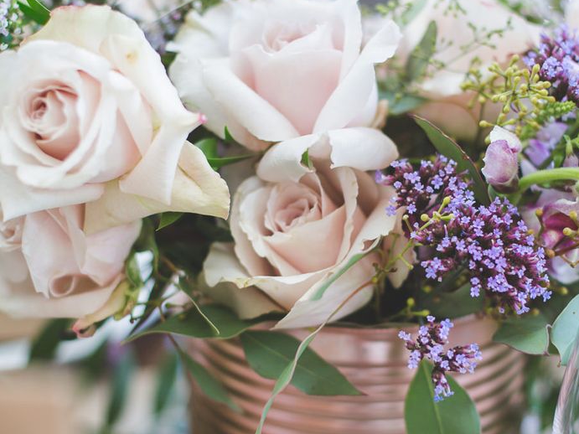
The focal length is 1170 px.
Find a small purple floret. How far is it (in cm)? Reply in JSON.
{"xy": [440, 353], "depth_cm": 32.0}
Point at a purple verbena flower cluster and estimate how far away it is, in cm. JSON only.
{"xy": [468, 235], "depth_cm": 31.2}
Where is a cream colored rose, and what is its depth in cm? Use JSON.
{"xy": [286, 73], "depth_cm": 34.1}
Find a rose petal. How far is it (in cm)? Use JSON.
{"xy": [183, 198], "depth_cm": 31.5}
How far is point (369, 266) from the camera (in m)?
0.342
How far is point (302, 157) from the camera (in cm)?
33.1
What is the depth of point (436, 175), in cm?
31.9
